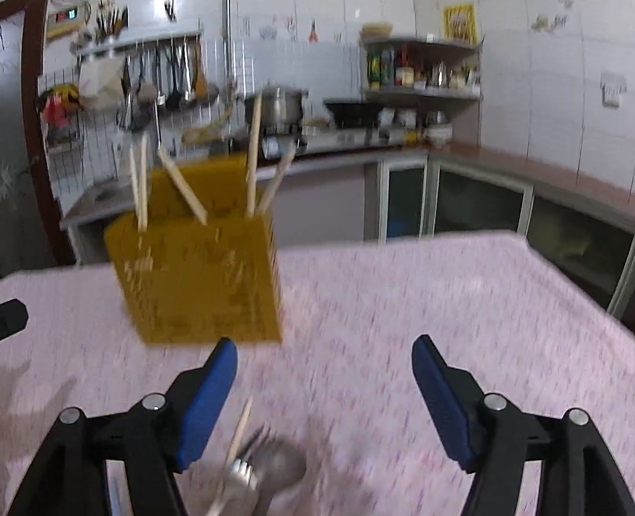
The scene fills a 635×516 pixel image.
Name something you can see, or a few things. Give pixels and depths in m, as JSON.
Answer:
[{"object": "yellow perforated utensil holder", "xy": [200, 279], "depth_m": 0.254}, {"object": "loose chopstick", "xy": [240, 425], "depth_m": 0.207}, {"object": "metal spoon", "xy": [276, 467], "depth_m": 0.175}, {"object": "fork", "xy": [231, 482], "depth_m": 0.164}]

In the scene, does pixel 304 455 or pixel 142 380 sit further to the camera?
pixel 142 380

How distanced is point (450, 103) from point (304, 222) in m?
1.30

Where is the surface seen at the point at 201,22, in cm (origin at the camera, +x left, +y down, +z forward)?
(55.3, -110.8, 108.8)

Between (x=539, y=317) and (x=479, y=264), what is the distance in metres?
0.13

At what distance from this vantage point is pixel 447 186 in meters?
1.35

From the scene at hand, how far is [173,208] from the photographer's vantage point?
297mm

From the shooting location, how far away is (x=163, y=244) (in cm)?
23.7

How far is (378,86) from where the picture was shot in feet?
5.35

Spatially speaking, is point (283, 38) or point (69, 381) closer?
point (69, 381)

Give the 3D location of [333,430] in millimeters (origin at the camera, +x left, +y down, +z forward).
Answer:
(-11, 125, 202)

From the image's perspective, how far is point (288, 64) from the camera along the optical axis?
1.41 meters

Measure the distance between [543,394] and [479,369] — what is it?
0.217 feet

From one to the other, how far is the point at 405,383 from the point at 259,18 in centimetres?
167.0

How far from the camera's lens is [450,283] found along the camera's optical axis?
0.36 m

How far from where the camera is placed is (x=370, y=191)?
131.6 cm

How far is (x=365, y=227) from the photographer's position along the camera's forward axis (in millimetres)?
1414
